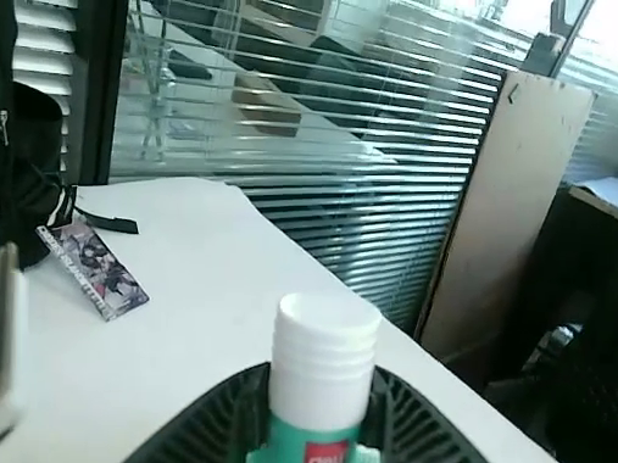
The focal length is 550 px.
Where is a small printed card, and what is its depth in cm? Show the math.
Pixel: (93, 268)
Edges: (60, 227), (128, 310)
Size in pixels = √((128 − 60)² + (310 − 227)²) = 107 px
True size ≈ 9.2 cm
Depth = focal length × true size / size in pixels = 550 × 9.2 / 107 = 47.3 cm
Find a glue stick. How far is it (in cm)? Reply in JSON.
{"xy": [318, 402], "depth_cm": 12.1}
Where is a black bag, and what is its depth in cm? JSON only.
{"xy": [35, 171], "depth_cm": 43.4}
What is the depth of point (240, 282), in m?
0.582
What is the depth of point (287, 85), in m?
0.805
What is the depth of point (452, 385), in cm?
55.2
